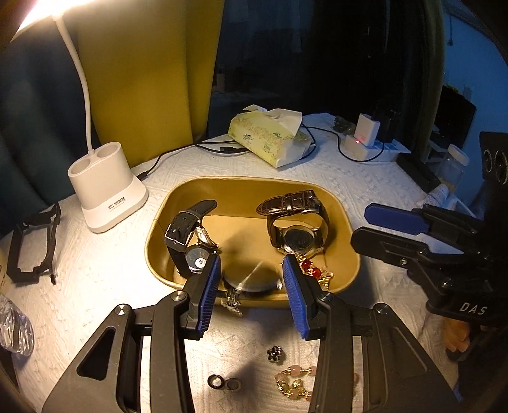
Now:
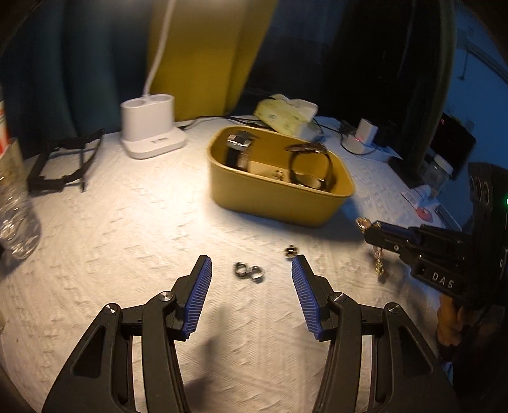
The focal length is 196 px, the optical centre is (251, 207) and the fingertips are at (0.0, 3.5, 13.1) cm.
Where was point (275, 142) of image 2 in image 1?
[247, 188]
